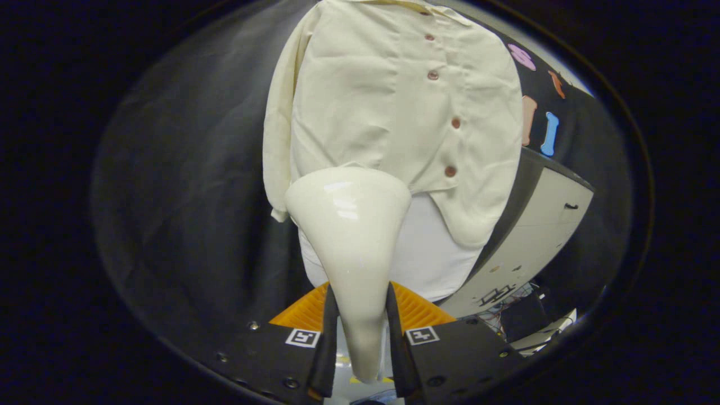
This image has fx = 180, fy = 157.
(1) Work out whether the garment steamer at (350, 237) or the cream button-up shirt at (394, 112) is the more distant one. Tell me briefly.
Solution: The cream button-up shirt is further.
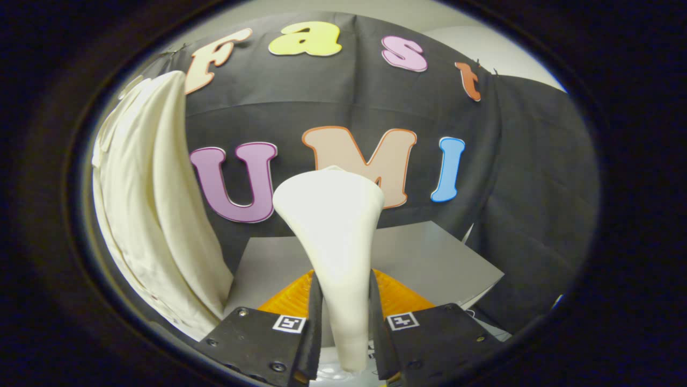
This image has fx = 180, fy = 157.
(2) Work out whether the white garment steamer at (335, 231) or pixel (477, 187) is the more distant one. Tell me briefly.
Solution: Pixel (477, 187) is further.
